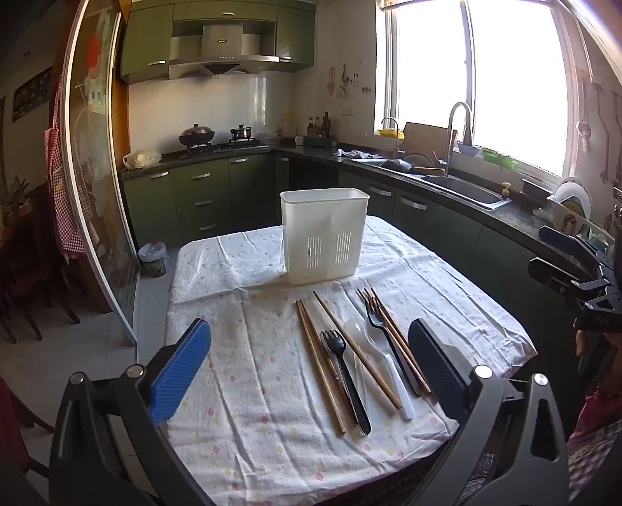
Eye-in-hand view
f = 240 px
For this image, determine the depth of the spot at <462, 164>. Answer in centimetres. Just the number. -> 109.6
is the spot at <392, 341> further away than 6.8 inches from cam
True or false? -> True
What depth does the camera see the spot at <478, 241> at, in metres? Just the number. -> 0.662
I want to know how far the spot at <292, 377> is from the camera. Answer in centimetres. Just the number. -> 27.4
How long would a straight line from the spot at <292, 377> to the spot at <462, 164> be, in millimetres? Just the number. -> 1393
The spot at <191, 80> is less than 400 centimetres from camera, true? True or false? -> True
